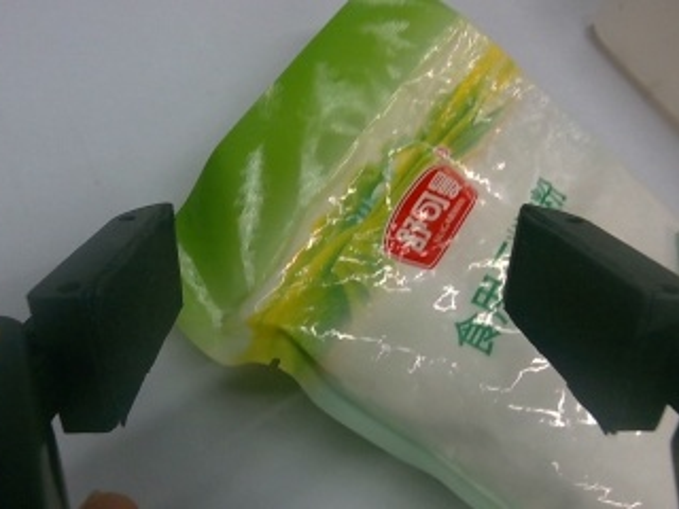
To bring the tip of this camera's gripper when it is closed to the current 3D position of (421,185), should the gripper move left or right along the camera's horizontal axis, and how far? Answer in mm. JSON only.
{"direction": "right", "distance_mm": 25}

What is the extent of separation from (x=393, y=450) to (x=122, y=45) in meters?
0.16

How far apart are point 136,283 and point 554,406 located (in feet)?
0.33

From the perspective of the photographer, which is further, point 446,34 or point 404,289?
point 446,34

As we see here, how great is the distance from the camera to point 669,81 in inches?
9.42

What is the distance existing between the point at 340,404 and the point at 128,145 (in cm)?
10.5

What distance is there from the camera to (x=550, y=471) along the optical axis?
111 mm

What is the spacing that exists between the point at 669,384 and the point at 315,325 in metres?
0.07

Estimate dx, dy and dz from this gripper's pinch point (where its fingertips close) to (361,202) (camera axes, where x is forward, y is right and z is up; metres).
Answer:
(0.027, 0.007, 0.011)

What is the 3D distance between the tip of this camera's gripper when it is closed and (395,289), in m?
0.03

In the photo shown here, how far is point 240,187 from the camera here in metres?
0.13

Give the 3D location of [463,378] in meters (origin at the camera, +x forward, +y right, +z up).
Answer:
(0.115, 0.030, -0.031)

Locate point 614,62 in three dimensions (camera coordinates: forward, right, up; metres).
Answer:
(0.263, 0.153, 0.107)

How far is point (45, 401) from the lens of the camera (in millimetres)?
62

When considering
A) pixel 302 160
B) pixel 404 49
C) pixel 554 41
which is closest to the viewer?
pixel 302 160

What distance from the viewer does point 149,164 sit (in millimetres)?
145

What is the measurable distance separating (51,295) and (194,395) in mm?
61

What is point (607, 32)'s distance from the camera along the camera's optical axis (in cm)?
25.4

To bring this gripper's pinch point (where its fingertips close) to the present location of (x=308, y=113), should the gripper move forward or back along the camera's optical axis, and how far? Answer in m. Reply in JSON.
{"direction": "forward", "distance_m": 0.031}

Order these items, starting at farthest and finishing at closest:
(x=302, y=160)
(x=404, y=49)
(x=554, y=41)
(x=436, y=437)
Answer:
1. (x=554, y=41)
2. (x=404, y=49)
3. (x=302, y=160)
4. (x=436, y=437)

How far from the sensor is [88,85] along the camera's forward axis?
150 mm

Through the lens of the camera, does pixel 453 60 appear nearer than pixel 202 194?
No

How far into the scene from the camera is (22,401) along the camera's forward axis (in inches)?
2.15

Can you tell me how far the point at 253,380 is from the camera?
0.12m

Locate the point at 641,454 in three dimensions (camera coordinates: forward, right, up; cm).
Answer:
(11.3, 7.2, -4.8)

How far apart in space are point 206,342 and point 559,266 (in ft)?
0.27

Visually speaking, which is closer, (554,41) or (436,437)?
(436,437)
